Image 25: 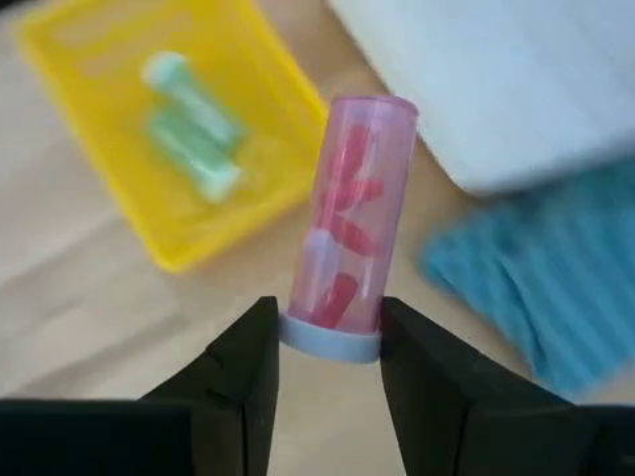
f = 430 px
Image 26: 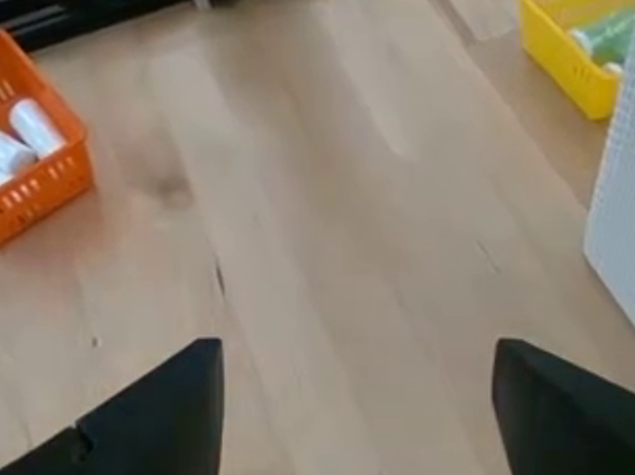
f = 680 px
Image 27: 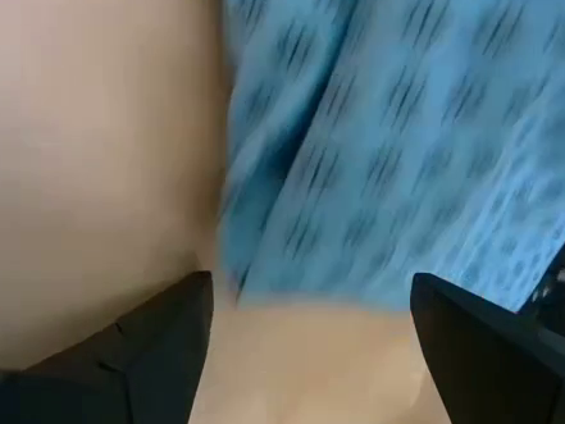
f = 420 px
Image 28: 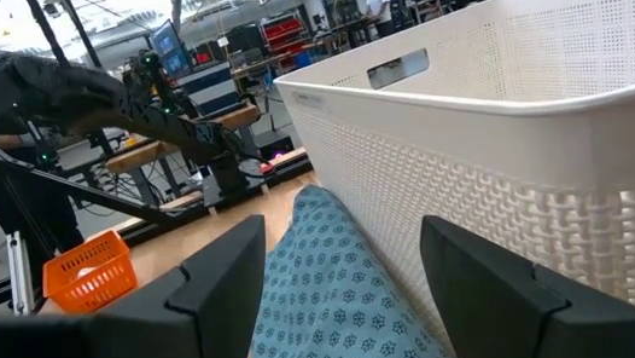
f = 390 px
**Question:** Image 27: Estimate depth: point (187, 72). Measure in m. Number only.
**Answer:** 0.084

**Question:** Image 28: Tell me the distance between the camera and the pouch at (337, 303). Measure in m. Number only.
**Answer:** 0.273

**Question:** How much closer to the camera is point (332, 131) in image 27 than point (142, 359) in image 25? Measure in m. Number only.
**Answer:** 0.130

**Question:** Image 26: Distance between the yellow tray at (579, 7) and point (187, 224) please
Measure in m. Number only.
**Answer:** 0.330

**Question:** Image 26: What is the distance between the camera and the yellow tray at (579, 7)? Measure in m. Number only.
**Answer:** 0.511

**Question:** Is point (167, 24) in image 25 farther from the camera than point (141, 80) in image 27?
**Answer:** yes

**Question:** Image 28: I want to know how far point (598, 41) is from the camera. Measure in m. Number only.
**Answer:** 0.363

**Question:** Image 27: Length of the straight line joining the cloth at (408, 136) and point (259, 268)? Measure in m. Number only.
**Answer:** 0.051

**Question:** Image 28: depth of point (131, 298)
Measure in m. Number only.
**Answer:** 0.063

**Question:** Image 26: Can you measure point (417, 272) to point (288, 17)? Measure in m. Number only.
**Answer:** 0.270

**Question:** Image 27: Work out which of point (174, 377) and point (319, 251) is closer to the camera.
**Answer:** point (174, 377)

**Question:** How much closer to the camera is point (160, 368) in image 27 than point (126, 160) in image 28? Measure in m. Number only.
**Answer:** 1.761

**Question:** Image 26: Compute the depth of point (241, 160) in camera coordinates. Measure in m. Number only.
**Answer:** 0.498

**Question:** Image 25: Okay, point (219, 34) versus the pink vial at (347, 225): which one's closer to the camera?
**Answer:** pink vial at (347, 225)

